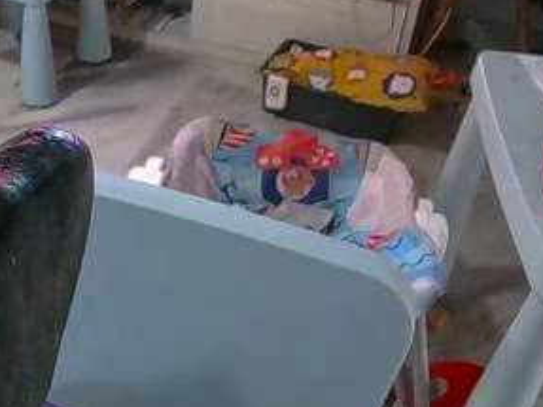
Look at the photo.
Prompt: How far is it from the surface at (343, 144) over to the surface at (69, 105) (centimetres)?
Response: ~67.3 cm

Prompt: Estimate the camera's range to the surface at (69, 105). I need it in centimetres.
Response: ~168.7 cm

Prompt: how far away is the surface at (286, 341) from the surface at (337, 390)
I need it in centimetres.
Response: ~4.5 cm

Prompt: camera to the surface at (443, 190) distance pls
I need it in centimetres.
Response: ~125.0 cm

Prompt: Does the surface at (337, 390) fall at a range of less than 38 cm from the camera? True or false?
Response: false

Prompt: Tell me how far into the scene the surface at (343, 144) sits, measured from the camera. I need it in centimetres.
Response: ~135.8 cm

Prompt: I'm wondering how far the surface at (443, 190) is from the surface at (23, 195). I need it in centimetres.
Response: ~121.1 cm

